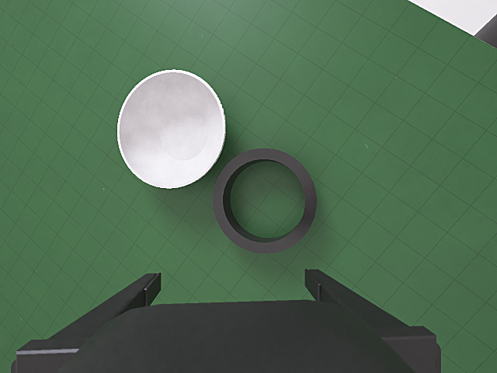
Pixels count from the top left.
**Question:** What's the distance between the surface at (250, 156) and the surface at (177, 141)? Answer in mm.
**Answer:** approx. 88 mm

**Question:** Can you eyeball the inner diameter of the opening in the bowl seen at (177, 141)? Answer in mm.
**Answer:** approx. 107 mm

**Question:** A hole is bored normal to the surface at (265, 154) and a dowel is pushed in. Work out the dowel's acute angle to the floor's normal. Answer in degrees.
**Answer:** approx. 0 degrees

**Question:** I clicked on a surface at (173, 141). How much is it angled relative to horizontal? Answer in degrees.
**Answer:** approx. 0 degrees

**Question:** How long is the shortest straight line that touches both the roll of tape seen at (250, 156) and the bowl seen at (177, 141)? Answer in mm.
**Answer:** approx. 9 mm

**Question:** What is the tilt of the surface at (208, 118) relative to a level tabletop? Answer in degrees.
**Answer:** approx. 33 degrees

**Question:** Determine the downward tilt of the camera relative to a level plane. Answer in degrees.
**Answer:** approx. 77 degrees

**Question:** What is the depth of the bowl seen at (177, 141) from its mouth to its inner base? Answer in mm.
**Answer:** approx. 31 mm

